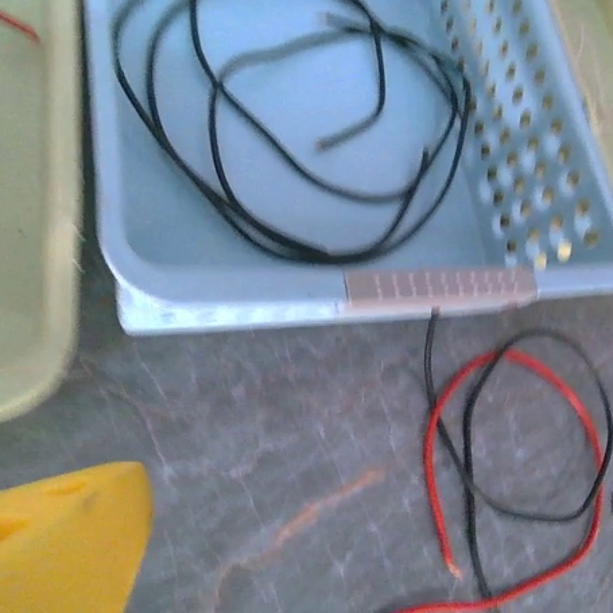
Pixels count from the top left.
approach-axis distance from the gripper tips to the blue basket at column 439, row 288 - 9 cm.
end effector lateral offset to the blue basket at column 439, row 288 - Right: 2 cm.
